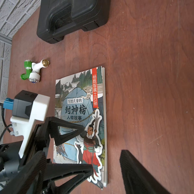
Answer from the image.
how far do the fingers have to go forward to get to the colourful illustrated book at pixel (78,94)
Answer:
20.1 centimeters.
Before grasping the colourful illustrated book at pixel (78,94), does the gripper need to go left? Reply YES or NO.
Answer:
YES.
